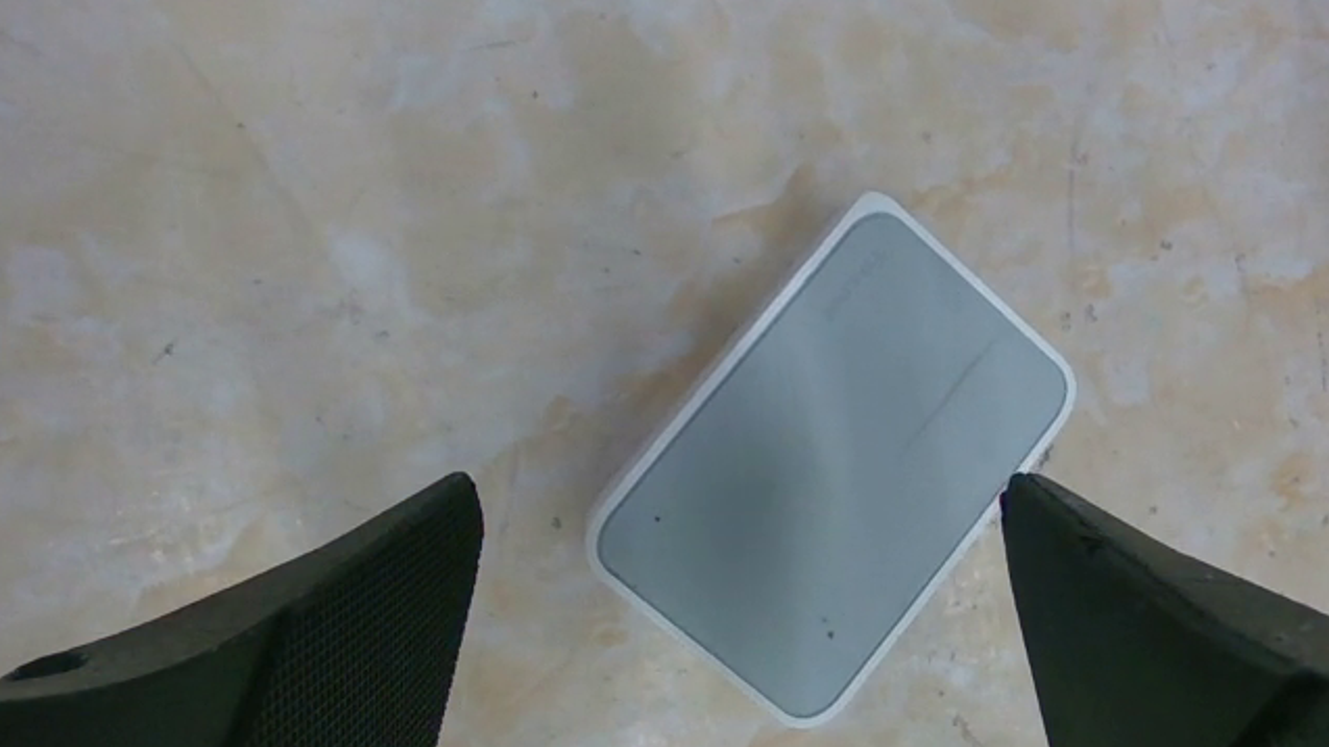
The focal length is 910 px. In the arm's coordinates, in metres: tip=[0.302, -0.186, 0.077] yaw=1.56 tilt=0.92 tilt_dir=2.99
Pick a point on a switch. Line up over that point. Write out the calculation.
Switch: pixel (835, 455)
Spot straight below the gripper: (705, 482)
Offset right in the image ≈ 0.028 m
Offset up in the image ≈ 0.005 m
Image right, in the arm's axes = (cos(yaw), sin(yaw)) = (cos(1.56), sin(1.56)) = (0.011, 1.000)
Image up, in the arm's axes = (-sin(yaw), cos(yaw)) = (-1.000, 0.011)
Move = offset right × image right + offset up × image up = 0.028 × (0.011, 1.000) + 0.005 × (-1.000, 0.011) = (-0.005, 0.028) m
New position = tip + move = (0.302, -0.186) + (-0.005, 0.028) = (0.297, -0.158) m
Distance to move = √((-0.005)² + 0.028²) = 0.028 m
Lined up before the move (within 0.02 m)? 0.028 ≥ 0.02, so no
